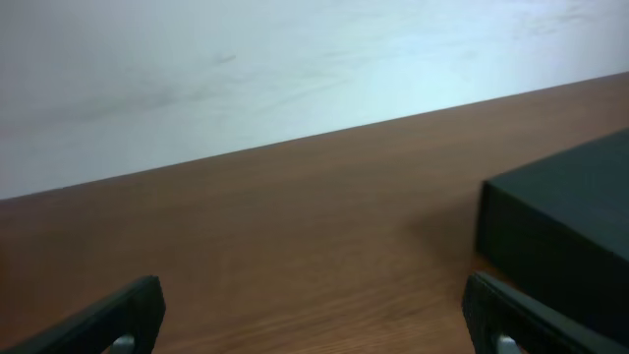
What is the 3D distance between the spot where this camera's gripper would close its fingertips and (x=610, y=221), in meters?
0.235

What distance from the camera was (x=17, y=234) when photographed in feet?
1.566

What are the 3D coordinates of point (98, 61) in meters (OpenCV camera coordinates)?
(-0.347, -0.186, 0.507)

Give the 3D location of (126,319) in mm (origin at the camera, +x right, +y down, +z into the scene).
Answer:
(-46, 35, 77)

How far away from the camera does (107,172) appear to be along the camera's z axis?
59.8 cm

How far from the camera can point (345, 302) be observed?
0.949 ft

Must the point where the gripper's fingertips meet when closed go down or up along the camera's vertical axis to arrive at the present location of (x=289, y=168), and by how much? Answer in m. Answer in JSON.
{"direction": "up", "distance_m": 0.048}

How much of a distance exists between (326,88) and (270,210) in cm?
27.6

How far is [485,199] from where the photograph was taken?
0.934ft

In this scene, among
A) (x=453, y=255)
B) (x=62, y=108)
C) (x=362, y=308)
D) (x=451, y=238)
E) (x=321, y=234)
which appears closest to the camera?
(x=362, y=308)

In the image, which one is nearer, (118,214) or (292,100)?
(118,214)

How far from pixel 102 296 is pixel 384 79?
21.42 inches

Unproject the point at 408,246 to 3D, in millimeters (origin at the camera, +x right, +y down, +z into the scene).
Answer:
(99, 73, 337)

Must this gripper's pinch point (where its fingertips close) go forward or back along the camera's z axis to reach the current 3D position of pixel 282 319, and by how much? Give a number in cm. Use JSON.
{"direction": "forward", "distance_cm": 18.9}

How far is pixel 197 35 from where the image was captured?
513 millimetres

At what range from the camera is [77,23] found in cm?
47.7

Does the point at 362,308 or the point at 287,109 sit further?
the point at 287,109

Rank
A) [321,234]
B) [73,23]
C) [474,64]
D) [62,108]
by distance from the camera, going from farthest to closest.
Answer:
1. [474,64]
2. [62,108]
3. [73,23]
4. [321,234]

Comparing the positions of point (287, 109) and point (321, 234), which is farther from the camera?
point (287, 109)

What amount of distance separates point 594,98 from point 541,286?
0.520 metres

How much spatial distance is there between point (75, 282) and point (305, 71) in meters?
0.454

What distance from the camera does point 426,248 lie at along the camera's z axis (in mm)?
331

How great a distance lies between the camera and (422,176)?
447 mm

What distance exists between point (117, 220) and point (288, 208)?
0.260 m

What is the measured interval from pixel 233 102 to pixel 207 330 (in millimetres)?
401

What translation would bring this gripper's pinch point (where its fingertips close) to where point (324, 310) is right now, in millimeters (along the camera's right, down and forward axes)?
(10, 85, 190)

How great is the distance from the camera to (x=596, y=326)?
0.728 feet
